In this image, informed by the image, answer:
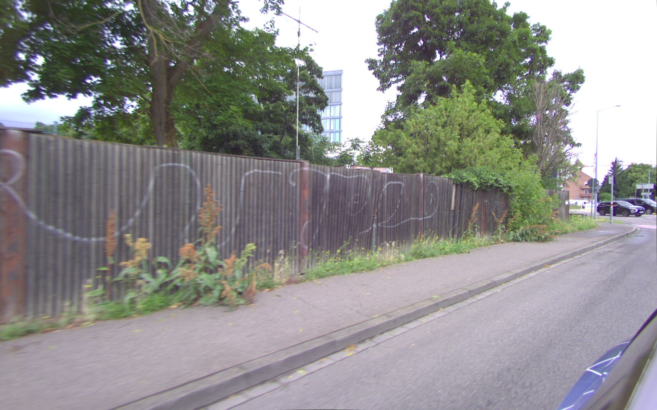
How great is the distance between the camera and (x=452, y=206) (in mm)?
10022

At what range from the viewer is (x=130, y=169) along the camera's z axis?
14.5ft

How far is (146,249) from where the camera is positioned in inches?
155

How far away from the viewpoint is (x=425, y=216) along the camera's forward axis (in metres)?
9.12

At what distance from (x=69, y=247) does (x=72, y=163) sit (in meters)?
0.96

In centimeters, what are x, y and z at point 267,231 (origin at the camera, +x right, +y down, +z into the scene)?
(-97, 50, 580)

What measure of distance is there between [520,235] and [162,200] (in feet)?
38.4

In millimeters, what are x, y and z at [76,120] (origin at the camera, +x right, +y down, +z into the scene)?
(-8760, -2739, 12032)

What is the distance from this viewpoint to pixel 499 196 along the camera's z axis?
1248 centimetres

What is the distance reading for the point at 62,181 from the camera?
155 inches

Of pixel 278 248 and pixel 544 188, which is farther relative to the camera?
pixel 544 188

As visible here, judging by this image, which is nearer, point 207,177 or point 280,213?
point 207,177

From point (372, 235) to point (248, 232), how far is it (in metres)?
3.09

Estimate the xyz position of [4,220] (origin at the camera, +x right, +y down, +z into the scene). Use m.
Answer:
(-3.42, 0.20, 3.64)

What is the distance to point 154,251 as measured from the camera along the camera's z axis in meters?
4.63

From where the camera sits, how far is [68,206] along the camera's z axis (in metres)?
3.99

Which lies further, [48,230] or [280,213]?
[280,213]

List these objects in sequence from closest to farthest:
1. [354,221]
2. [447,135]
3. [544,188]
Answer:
[354,221]
[447,135]
[544,188]

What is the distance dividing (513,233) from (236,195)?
34.1 feet

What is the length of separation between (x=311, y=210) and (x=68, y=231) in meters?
3.70

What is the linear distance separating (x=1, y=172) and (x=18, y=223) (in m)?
0.54

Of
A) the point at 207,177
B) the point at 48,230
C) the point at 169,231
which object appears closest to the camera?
the point at 48,230

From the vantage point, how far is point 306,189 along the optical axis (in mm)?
6342
